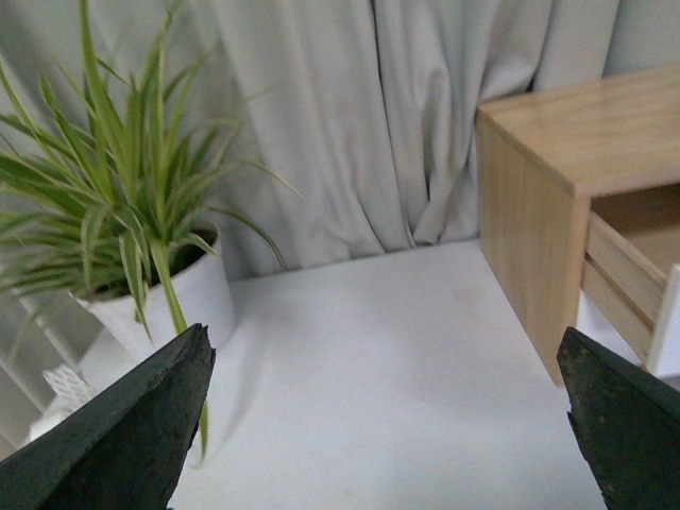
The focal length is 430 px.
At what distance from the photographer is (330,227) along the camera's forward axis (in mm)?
618

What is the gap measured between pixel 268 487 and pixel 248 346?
0.635ft

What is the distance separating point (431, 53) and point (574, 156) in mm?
220

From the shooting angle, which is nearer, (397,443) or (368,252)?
(397,443)

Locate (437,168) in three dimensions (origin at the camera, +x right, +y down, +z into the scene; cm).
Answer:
(12.4, -11.8, 53.9)

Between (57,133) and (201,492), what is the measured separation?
1.312 ft

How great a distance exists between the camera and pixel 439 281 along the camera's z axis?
1.880 feet

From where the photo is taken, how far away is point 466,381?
1.390 feet

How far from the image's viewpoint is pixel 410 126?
0.503 metres

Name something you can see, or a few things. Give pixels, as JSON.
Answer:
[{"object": "white pot", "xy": [182, 299]}]

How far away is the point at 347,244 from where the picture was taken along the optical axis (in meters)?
0.648

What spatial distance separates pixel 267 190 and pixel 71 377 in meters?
0.345

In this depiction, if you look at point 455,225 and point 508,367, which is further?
point 455,225

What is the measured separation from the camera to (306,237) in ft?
2.050

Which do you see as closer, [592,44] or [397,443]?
[397,443]

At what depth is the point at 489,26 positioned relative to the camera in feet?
1.453

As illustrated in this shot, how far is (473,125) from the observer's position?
1.679ft

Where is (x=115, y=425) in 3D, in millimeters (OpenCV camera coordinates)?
(-35, 26, 65)
